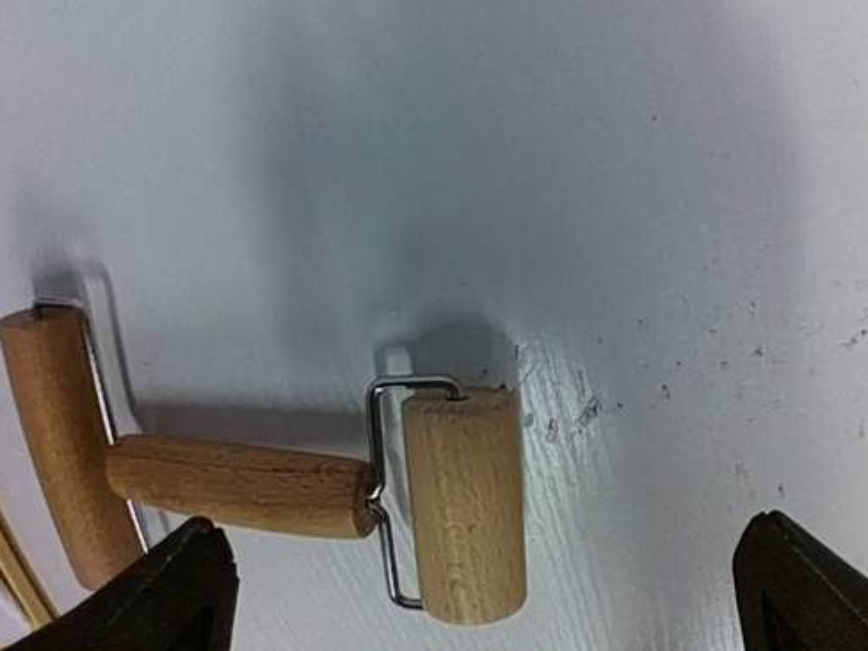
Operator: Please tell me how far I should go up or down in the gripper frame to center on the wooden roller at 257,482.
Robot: Down: 0.041 meters.
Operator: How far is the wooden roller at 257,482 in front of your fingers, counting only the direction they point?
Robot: 0.049 meters.
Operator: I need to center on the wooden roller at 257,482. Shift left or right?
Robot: Left.
